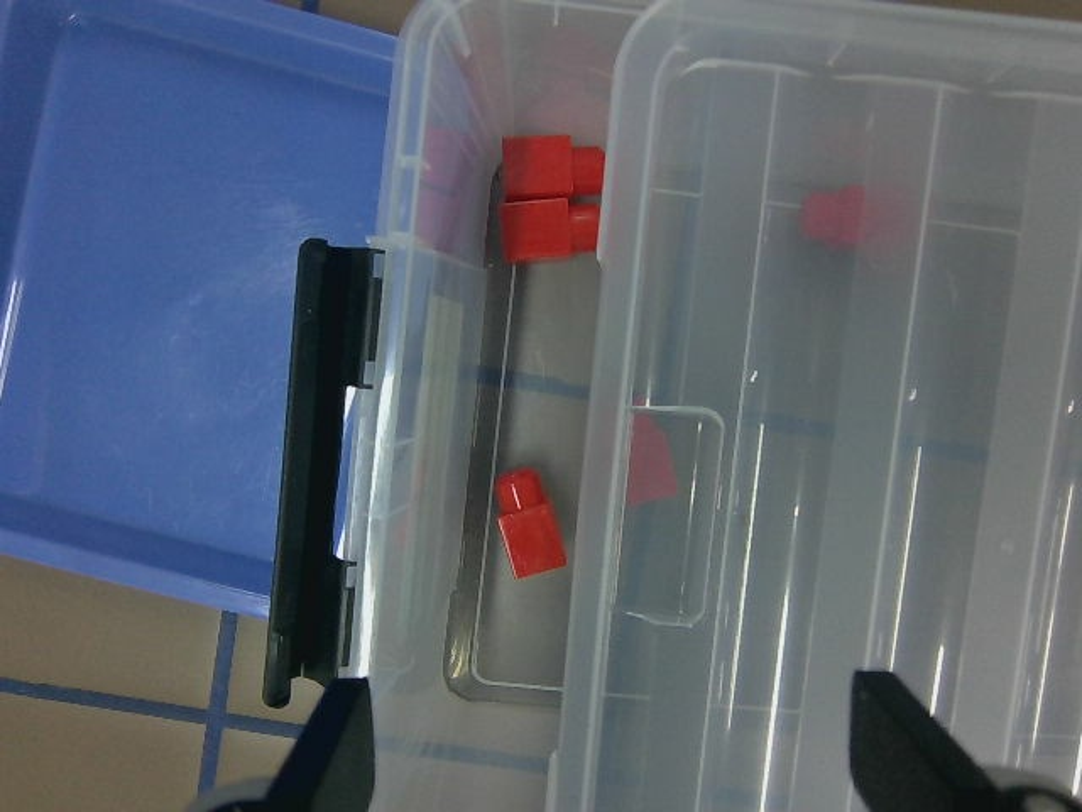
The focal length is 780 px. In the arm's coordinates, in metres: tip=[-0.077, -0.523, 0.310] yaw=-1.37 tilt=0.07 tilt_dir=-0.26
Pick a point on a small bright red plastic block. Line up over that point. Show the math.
Small bright red plastic block: pixel (531, 537)
Going straight down, the gripper lands at: (555, 479)
Error right in the picture ≈ -0.015 m
Error up in the picture ≈ -0.027 m
Picture right, in the arm's axes = (cos(yaw), sin(yaw)) = (cos(-1.37), sin(-1.37)) = (0.199, -0.980)
Picture up, in the arm's axes = (-sin(yaw), cos(yaw)) = (0.980, 0.199)
Move = error right × picture right + error up × picture up = -0.015 × (0.199, -0.980) + (-0.027) × (0.980, 0.199) = (-0.029, 0.009) m
New position = tip + move = (-0.077, -0.523) + (-0.029, 0.009) = (-0.106, -0.514) m
Length of the move = √((-0.029)² + 0.009²) = 0.030 m
Lined up before the move (within 0.02 m)? 0.030 ≥ 0.02, so no
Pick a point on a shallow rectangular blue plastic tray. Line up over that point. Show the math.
Shallow rectangular blue plastic tray: pixel (186, 136)
Going straight down, the gripper lands at: (555, 479)
Error right in the picture ≈ -0.207 m
Error up in the picture ≈ 0.201 m
Picture right, in the arm's axes = (cos(yaw), sin(yaw)) = (cos(-1.37), sin(-1.37)) = (0.199, -0.980)
Picture up, in the arm's axes = (-sin(yaw), cos(yaw)) = (0.980, 0.199)
Move = error right × picture right + error up × picture up = -0.207 × (0.199, -0.980) + 0.201 × (0.980, 0.199) = (0.156, 0.243) m
New position = tip + move = (-0.077, -0.523) + (0.156, 0.243) = (0.079, -0.280) m
Length of the move = √(0.156² + 0.243²) = 0.289 m
Lined up before the move (within 0.02 m)? 0.289 ≥ 0.02, so no
